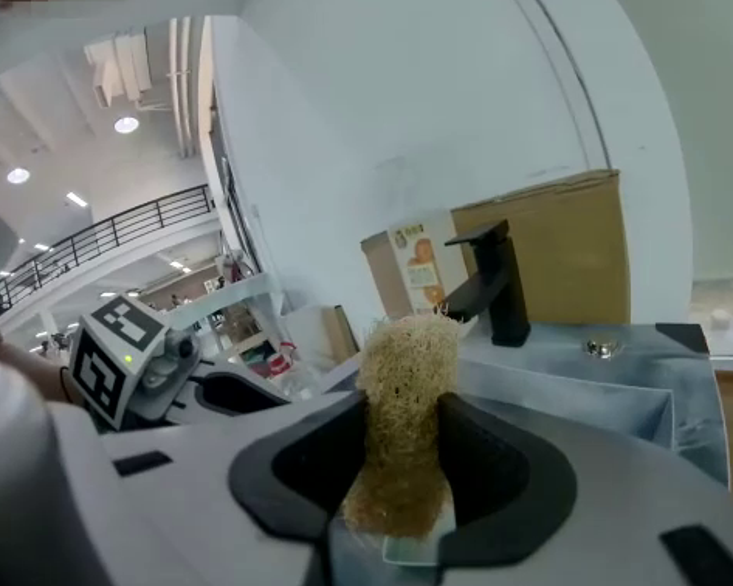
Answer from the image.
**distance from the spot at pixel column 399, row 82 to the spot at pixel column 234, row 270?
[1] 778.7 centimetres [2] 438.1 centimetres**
2

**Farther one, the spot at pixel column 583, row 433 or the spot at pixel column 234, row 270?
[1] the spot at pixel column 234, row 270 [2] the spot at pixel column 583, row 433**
1

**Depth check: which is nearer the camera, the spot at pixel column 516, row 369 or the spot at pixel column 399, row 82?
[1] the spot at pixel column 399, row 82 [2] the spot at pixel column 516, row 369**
2

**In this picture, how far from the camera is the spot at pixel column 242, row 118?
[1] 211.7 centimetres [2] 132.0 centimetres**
2

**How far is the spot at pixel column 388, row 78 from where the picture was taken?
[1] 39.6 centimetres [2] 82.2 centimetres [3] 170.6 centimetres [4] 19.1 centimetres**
1

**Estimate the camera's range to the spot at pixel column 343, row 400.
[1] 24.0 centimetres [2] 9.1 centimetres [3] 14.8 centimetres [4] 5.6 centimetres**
2

